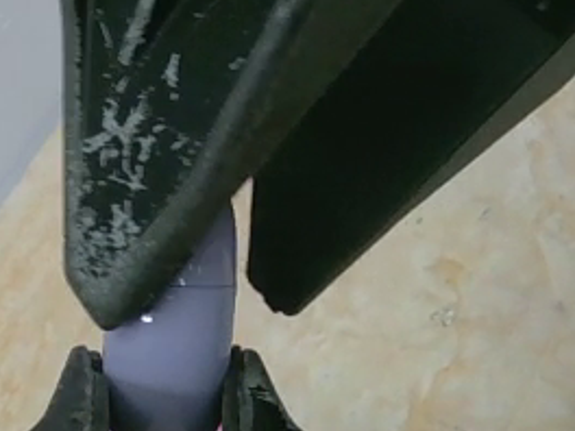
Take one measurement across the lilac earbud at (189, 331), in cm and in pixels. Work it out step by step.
True size ≈ 1.6 cm
Endpoints: (122, 326), (230, 335)
Size in pixels = sqrt((230 - 122)^2 + (335 - 326)^2) = 108 px
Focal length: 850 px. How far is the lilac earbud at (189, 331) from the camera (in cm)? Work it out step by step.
Distance = focal length * true size / size in pixels = 850 * 1.6 / 108 = 12.6 cm
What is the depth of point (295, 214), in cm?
15.8
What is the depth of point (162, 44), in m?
0.109
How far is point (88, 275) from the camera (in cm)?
11.9
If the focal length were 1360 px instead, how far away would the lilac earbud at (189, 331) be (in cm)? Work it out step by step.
Distance = focal length * true size / size in pixels = 1360 * 1.6 / 108 = 20.1 cm
